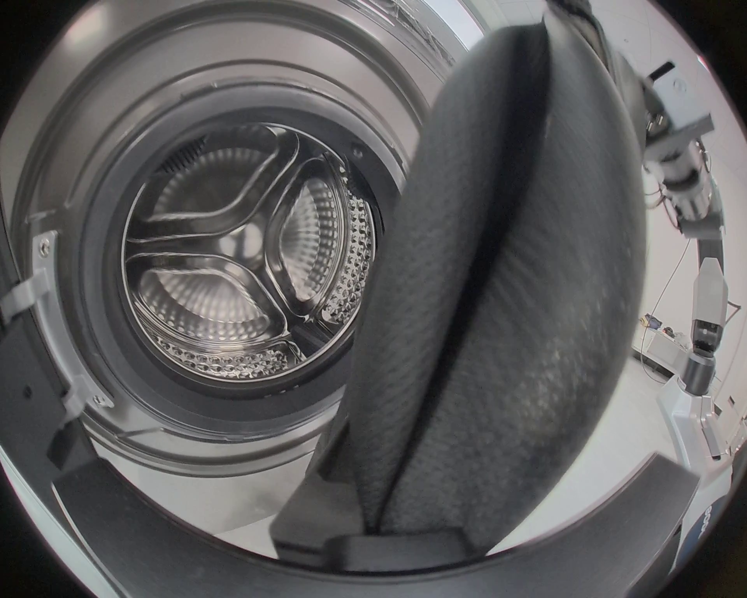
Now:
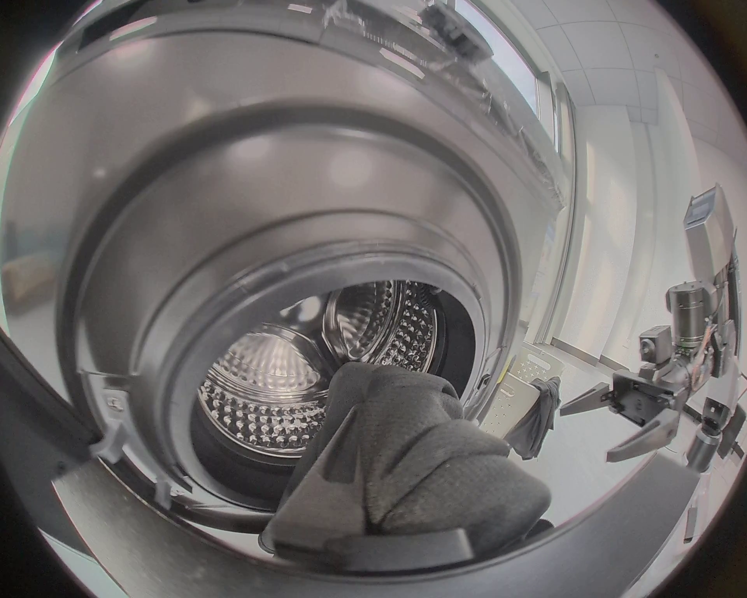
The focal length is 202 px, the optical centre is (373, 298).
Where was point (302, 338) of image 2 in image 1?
[247, 273]
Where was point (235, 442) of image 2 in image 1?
[166, 357]
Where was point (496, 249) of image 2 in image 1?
[416, 127]
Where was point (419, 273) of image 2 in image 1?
[333, 115]
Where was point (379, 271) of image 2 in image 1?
[295, 102]
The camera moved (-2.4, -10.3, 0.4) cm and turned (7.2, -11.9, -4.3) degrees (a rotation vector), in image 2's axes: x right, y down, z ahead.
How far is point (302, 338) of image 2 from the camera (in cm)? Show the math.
Same point in image 1: (247, 273)
Lens distortion: too large to triangulate
Depth ≈ 42.1 cm
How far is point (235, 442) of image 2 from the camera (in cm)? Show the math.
Same point in image 1: (166, 357)
Lens distortion: too large to triangulate
Depth ≈ 17.8 cm
